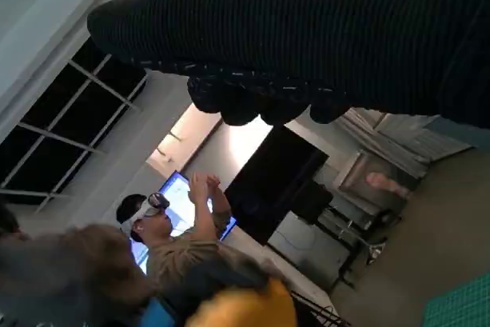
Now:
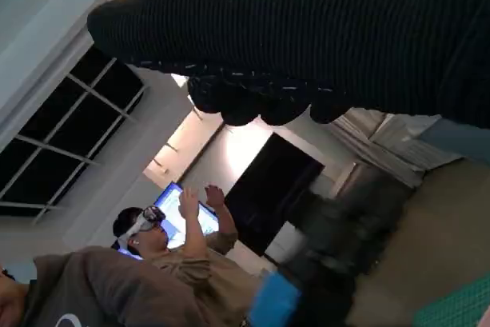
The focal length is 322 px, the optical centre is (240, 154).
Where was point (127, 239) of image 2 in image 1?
[131, 225]
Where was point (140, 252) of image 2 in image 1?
[143, 239]
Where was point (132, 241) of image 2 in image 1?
[136, 227]
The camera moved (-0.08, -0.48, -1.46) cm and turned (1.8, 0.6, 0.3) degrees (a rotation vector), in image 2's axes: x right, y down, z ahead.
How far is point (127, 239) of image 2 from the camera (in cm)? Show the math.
Same point in image 1: (131, 225)
Lens distortion: small
With the camera's turn undone = (131, 225) rotated by (-1.8, -0.6, -0.3) degrees = (127, 237)
Shift in y = 237 - 239 = -2 px, too small to triangulate
Depth by eye ~ 123.3 cm
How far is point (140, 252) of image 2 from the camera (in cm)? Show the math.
Same point in image 1: (143, 239)
Lens distortion: small
With the camera's turn undone = (143, 239) rotated by (-1.8, -0.6, -0.3) degrees = (139, 251)
Shift in x = 139 - 140 = -1 px, too small to triangulate
Depth by eye ~ 119.2 cm
